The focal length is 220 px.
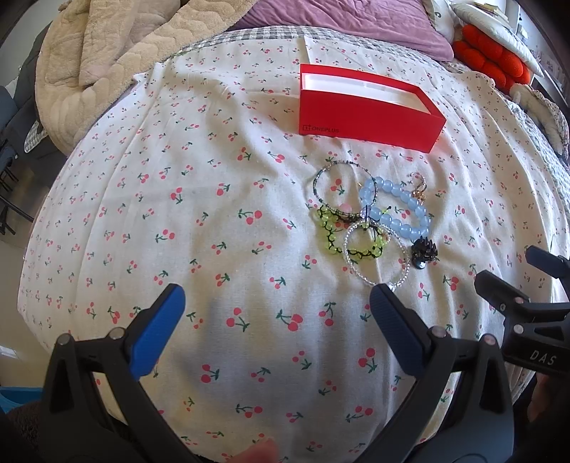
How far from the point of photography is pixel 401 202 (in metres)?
0.186

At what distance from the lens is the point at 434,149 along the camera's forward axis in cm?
22.2

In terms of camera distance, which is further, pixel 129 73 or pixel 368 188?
pixel 129 73

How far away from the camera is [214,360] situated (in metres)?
0.123

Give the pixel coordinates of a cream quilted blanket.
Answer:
(106,53)

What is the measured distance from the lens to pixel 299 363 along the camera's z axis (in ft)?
0.405

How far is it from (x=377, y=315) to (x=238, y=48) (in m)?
0.471

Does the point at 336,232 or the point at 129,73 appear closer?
the point at 336,232

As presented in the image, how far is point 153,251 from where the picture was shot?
16.7cm

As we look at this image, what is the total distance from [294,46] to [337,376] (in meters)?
0.492

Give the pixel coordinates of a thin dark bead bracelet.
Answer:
[341,192]

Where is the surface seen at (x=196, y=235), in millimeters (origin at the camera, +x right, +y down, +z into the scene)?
(-65, 9, 172)

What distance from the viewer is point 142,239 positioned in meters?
0.173

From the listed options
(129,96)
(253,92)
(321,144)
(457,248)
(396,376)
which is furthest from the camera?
(129,96)

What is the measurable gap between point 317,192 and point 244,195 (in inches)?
2.55

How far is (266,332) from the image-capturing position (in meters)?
0.134

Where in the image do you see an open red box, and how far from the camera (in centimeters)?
(367, 110), 19.3 centimeters

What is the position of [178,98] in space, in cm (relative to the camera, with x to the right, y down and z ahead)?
(-15.9, -20.7, 29.0)

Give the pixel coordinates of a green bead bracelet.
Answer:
[331, 232]

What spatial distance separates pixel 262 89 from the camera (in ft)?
0.916

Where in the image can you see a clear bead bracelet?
(377,256)

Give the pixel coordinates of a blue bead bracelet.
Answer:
[400, 206]

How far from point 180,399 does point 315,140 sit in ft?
0.882
